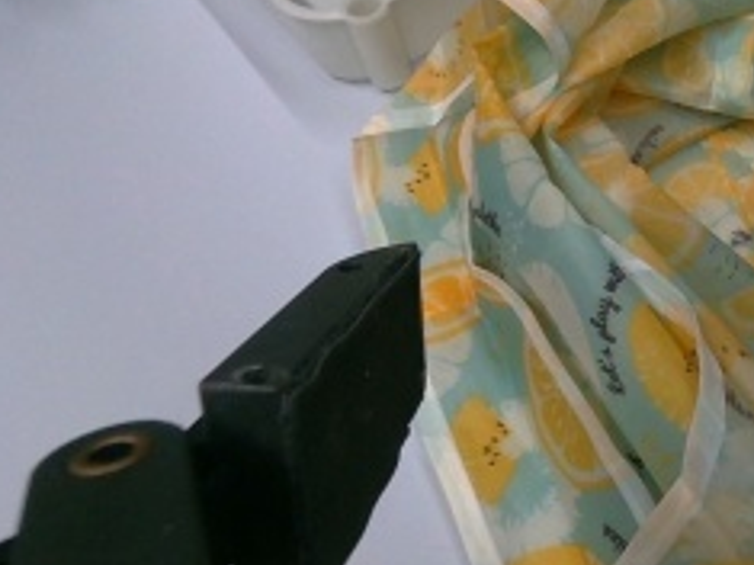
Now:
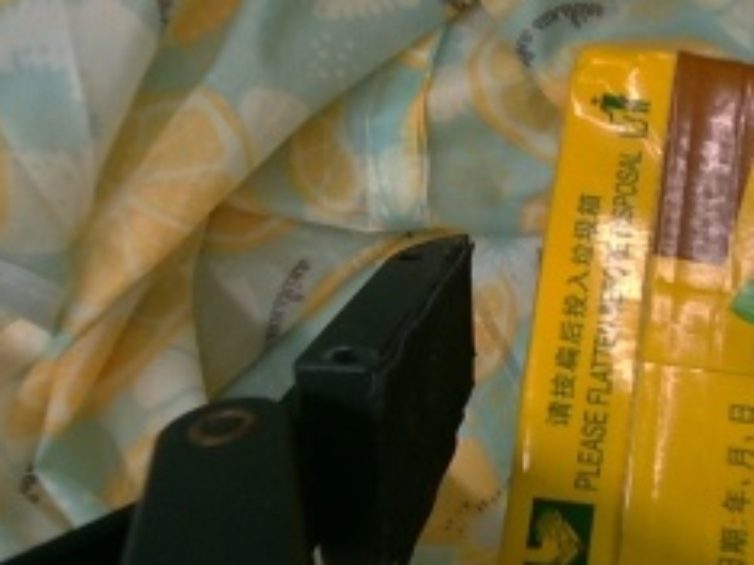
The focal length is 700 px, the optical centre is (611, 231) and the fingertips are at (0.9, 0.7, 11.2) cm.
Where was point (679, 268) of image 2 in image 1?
out of view
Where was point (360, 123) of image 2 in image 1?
[714, 43]
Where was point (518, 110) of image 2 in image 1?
out of view
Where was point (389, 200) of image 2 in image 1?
[726, 87]
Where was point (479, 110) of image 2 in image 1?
out of view
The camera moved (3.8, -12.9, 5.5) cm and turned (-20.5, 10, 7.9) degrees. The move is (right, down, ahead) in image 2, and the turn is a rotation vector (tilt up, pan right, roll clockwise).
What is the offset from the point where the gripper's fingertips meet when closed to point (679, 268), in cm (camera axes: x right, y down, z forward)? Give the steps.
Match in image 1: out of view, so can't triangulate
Depth by eye ≈ 7.4 cm
Right of the camera = (x - centre x) · depth / focal length = (679 - 611) · 7.4 / 700 = 0.7 cm
Down from the camera = (y - centre y) · depth / focal length = (268 - 231) · 7.4 / 700 = 0.4 cm
Offset = (right, down, depth) - fingertips = (0.7, 0.4, 7.4) - (0.9, 0.7, 11.2) = (-0.2, -0.3, -3.8) cm
Between the fingers? maybe
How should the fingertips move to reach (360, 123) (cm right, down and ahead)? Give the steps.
Match in image 1: (714, 43)
Lens distortion: small
Without the rotation = (714, 43) rotated by (20.5, -10, -7.9) degrees = (547, -272)
Parallax in y = -272 - 123 = -395 px
Pixels from centre = -272 - 231 = -503 px
Depth = (focal length · move down - pixels from centre · move ahead) / parallax = (700 · (-12.9) - (-503) · 5.5) / (-395) = (-9030 - (-2766.5)) / (-395) = -6263.5 / (-395) = 15.9 cm
Right of the camera = (x - centre x) · depth / focal length = (360 - 611) · 15.9 / 700 = -5.7 cm
Down from the camera = (y - centre y) · depth / focal length = (123 - 231) · 15.9 / 700 = -2.5 cm
Offset = (right, down, depth) - fingertips = (-5.7, -2.5, 15.9) - (0.9, 0.7, 11.2) = (-6.6, -3.2, 4.7) cm
Between the fingers? no
